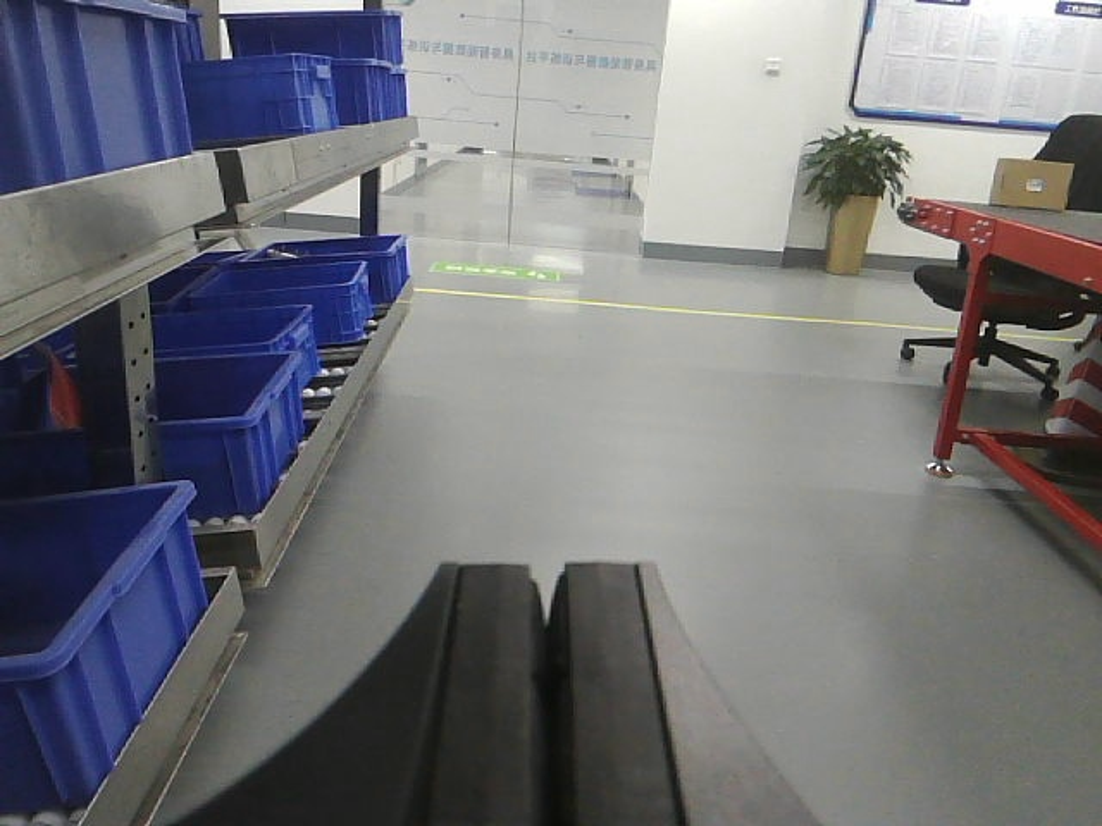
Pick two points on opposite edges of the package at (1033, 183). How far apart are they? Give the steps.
Real span ≈ 24.3 cm
Edge pixels: (993, 180), (1067, 187)
Span in the image = √((1067 − 993)² + (187 − 180)²) = 74 px
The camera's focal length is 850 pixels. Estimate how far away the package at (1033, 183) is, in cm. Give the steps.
Depth = focal length × real span ÷ span in the image = 850 × 24.3 ÷ 74 = 279.1 cm
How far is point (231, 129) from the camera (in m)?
1.691
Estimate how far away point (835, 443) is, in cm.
280.4
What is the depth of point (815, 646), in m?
1.746
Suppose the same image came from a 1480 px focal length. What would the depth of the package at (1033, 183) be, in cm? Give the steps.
Depth = focal length × real span ÷ span in the image = 1480 × 24.3 ÷ 74 = 486.0 cm
